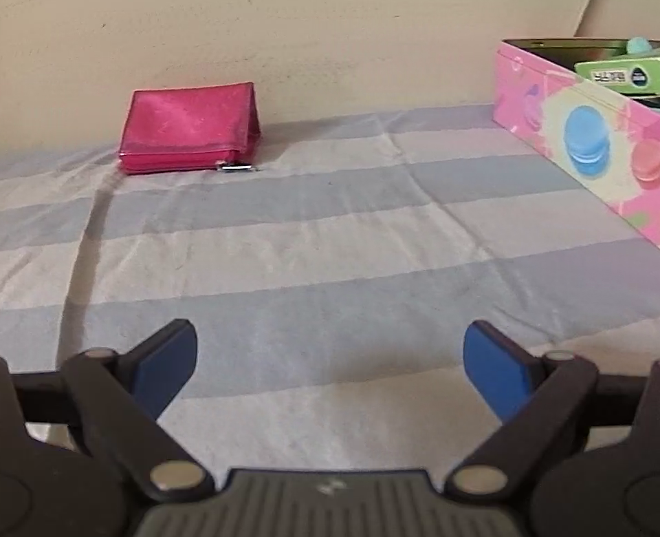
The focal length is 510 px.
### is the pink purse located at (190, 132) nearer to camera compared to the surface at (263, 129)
Yes

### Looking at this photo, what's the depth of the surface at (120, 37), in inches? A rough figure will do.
~14 inches

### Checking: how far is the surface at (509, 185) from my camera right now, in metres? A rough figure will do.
~0.30 metres

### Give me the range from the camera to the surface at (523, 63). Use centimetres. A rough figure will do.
~34 centimetres

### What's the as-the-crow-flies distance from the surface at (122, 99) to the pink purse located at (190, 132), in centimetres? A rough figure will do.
~11 centimetres

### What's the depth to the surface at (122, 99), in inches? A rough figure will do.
~16 inches

